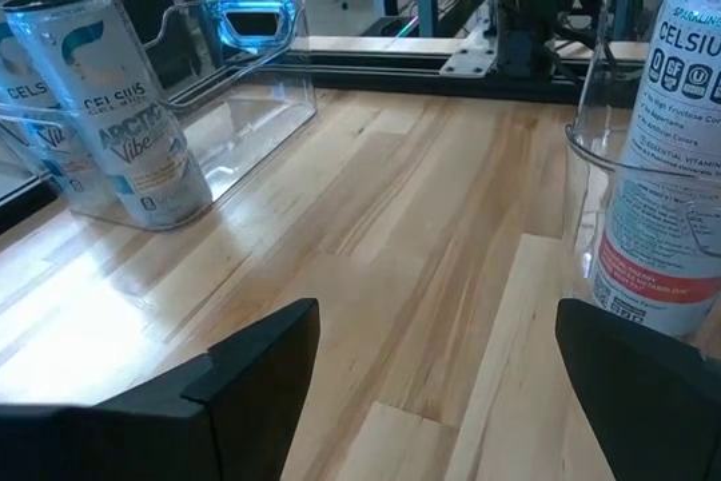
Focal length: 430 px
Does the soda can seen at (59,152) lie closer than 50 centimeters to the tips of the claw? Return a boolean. True
